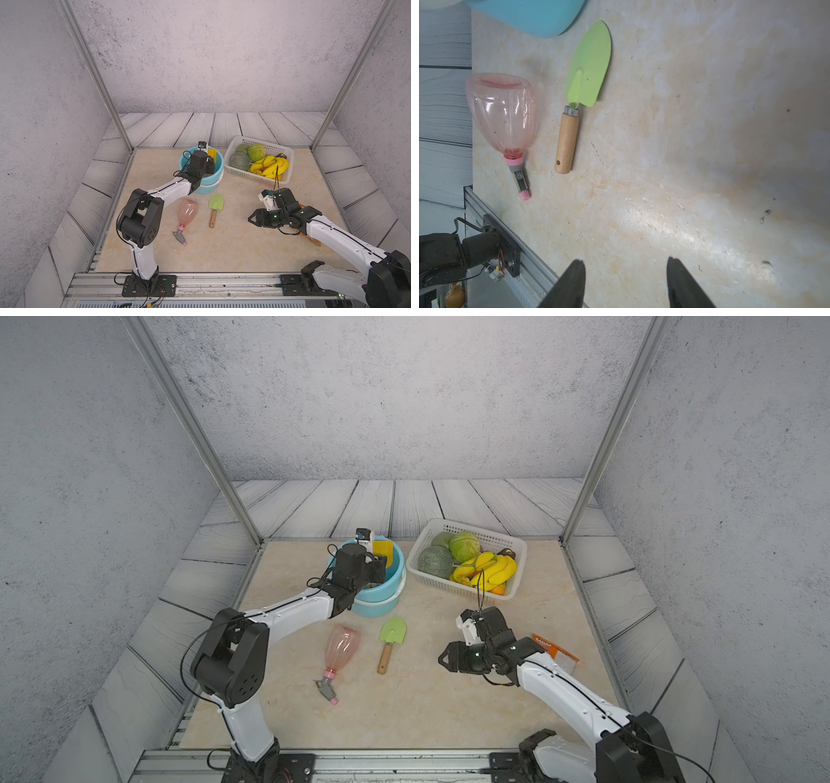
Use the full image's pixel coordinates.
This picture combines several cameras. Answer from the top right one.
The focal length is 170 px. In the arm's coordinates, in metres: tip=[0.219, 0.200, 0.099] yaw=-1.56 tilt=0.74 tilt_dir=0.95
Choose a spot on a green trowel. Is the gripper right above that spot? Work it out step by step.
Green trowel: at (591, 67)
Going straight down, the gripper lands at: (680, 217)
Error right in the image: about -0.108 m
Error up in the image: about 0.153 m
Image right, in the arm's axes = (cos(yaw), sin(yaw)) = (cos(-1.56), sin(-1.56)) = (0.011, -1.000)
Image up, in the arm's axes = (-sin(yaw), cos(yaw)) = (1.000, 0.011)
Move = error right * image right + error up * image up = -0.108 * (0.011, -1.000) + 0.153 * (1.000, 0.011) = (0.152, 0.110) m
Target = tip + move = (0.219, 0.200) + (0.152, 0.110) = (0.371, 0.310) m
Length of the move = sqrt(0.152^2 + 0.110^2) = 0.188 m
Lined up (within 0.02 m)? 0.188 >= 0.02, so no
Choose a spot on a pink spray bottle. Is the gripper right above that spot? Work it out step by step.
Pink spray bottle: at (502, 112)
Going straight down, the gripper lands at: (680, 217)
Error right in the image: about -0.228 m
Error up in the image: about 0.107 m
Image right, in the arm's axes = (cos(yaw), sin(yaw)) = (cos(-1.56), sin(-1.56)) = (0.011, -1.000)
Image up, in the arm's axes = (-sin(yaw), cos(yaw)) = (1.000, 0.011)
Move = error right * image right + error up * image up = -0.228 * (0.011, -1.000) + 0.107 * (1.000, 0.011) = (0.104, 0.229) m
Target = tip + move = (0.219, 0.200) + (0.104, 0.229) = (0.323, 0.429) m
Length of the move = sqrt(0.104^2 + 0.229^2) = 0.252 m
Lined up (within 0.02 m)? 0.252 >= 0.02, so no
